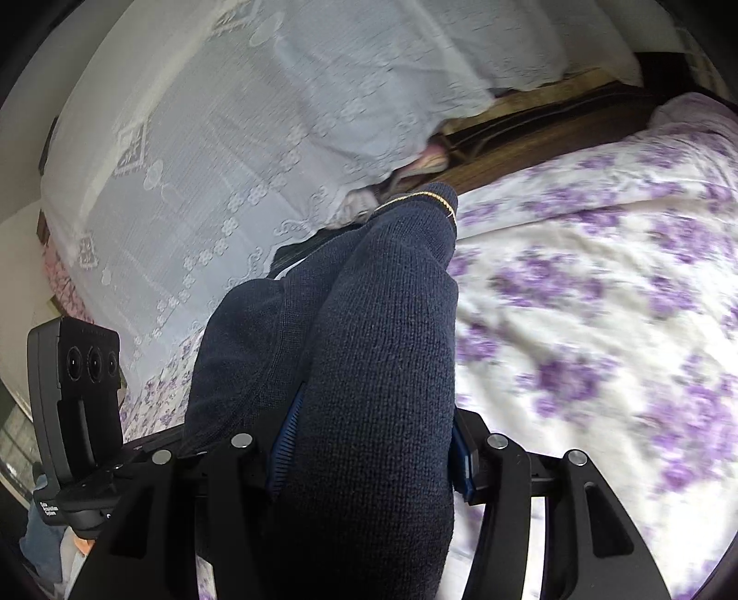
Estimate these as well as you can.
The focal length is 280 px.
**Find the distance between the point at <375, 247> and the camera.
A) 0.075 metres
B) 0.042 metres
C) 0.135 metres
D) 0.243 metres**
C) 0.135 metres

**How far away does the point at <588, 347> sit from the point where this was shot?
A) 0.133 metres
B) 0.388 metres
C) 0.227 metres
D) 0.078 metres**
A) 0.133 metres

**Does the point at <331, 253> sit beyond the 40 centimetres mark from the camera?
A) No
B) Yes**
A) No

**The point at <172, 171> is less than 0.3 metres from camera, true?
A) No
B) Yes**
A) No

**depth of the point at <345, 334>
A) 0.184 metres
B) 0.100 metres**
B) 0.100 metres

